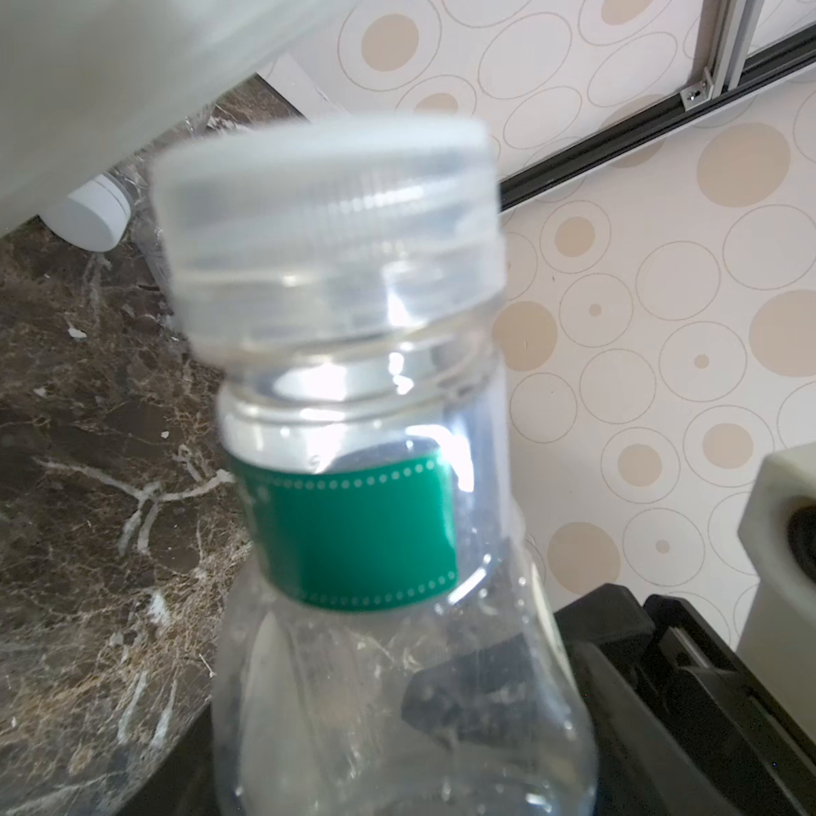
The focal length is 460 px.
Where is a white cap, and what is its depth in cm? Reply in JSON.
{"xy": [92, 211], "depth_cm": 19.5}
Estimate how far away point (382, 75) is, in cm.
47.9
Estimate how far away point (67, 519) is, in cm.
18.3
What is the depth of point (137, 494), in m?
0.210
